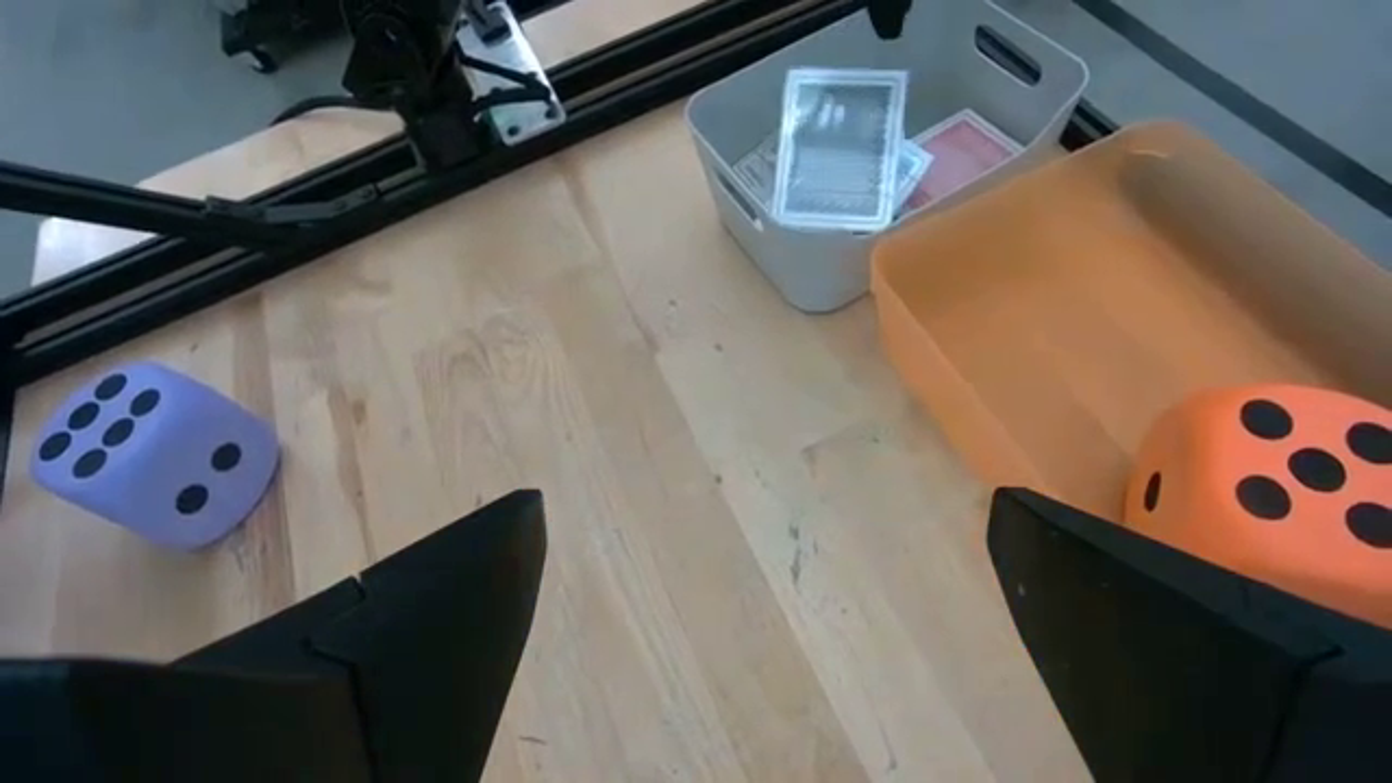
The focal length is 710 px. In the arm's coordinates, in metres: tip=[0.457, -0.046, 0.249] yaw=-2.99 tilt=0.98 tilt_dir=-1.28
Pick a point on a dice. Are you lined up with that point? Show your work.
Dice: pixel (157, 453)
Where the gripper would land if it went straight down: (837, 746)
Error right in the picture ≈ -0.324 m
Error up in the picture ≈ 0.130 m
Picture right, in the arm's axes = (cos(yaw), sin(yaw)) = (cos(-2.99), sin(-2.99)) = (-0.989, -0.151)
Picture up, in the arm's axes = (-sin(yaw), cos(yaw)) = (0.151, -0.989)
Move = error right * picture right + error up * picture up = -0.324 * (-0.989, -0.151) + 0.130 * (0.151, -0.989) = (0.340, -0.080) m
New position = tip + move = (0.457, -0.046) + (0.340, -0.080) = (0.797, -0.126) m
Distance to move = sqrt(0.340^2 + (-0.080)^2) = 0.349 m
Lined up (within 0.02 m)? 0.349 >= 0.02, so no
